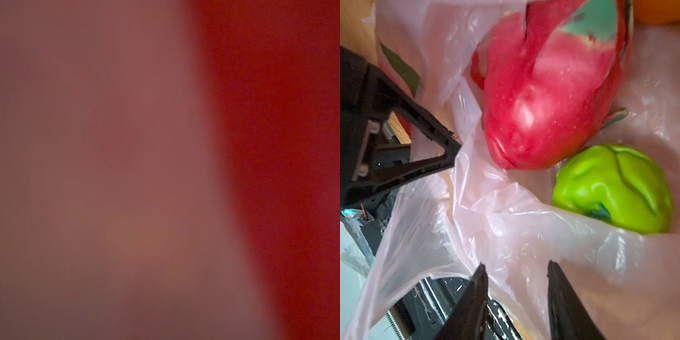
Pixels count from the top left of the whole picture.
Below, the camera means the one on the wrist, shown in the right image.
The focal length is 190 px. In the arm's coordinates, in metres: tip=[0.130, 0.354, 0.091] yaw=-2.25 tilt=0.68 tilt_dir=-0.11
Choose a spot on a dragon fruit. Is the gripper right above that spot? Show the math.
Dragon fruit: at (541, 97)
Going straight down, the gripper lands at: (550, 235)
Gap right in the image ≈ 0.017 m (measured in the arm's xy plane; from this camera angle, the point appears left of the landing spot)
Gap up in the image ≈ 0.078 m
Image right, in the arm's axes = (cos(yaw), sin(yaw)) = (cos(-2.25), sin(-2.25)) = (-0.628, -0.778)
Image up, in the arm's axes = (-sin(yaw), cos(yaw)) = (0.778, -0.628)
Move = gap right * image right + gap up * image up = 0.017 * (-0.628, -0.778) + 0.078 * (0.778, -0.628) = (0.050, -0.062) m
Goal = tip + move = (0.130, 0.354) + (0.050, -0.062) = (0.180, 0.292) m
Length of the move = sqrt(0.050^2 + (-0.062)^2) = 0.080 m
Lined up (within 0.02 m)? 0.080 >= 0.02, so no
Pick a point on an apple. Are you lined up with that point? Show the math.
Apple: at (614, 188)
Going straight down, the gripper lands at: (550, 235)
Gap right in the image ≈ 0.046 m
Gap up in the image ≈ 0.038 m
Image right, in the arm's axes = (cos(yaw), sin(yaw)) = (cos(-2.25), sin(-2.25)) = (-0.628, -0.778)
Image up, in the arm's axes = (-sin(yaw), cos(yaw)) = (0.778, -0.628)
Move = gap right * image right + gap up * image up = 0.046 * (-0.628, -0.778) + 0.038 * (0.778, -0.628) = (0.001, -0.060) m
Goal = tip + move = (0.130, 0.354) + (0.001, -0.060) = (0.131, 0.294) m
Length of the move = sqrt(0.001^2 + (-0.060)^2) = 0.060 m
Lined up (within 0.02 m)? 0.060 >= 0.02, so no
